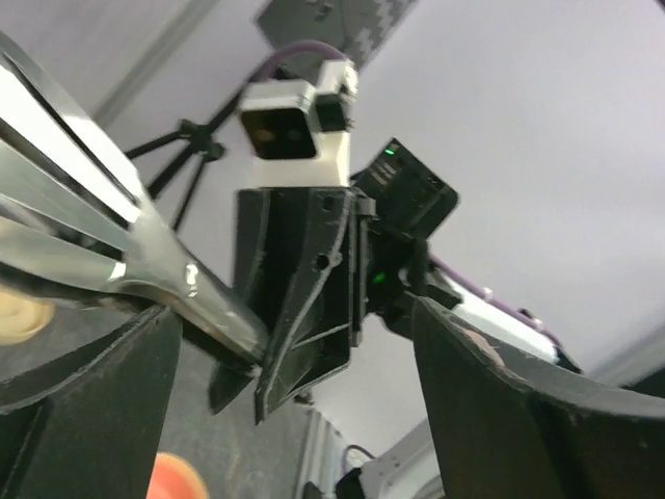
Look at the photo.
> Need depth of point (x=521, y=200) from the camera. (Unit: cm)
83.8
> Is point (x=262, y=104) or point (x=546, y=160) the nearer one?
point (x=262, y=104)
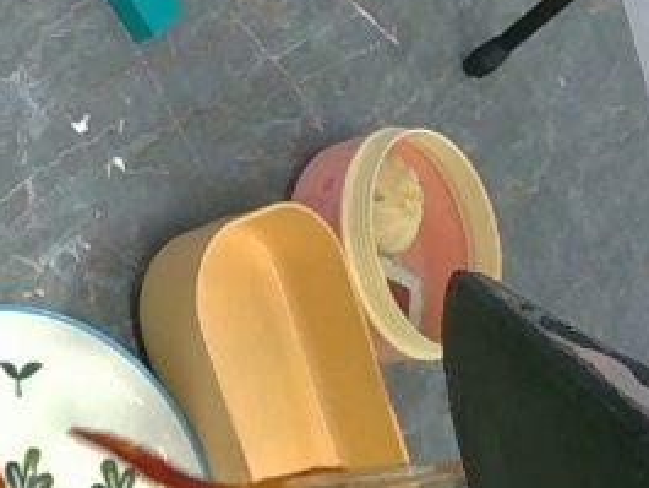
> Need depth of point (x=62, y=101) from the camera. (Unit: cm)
43.4
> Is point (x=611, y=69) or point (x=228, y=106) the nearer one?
point (x=228, y=106)
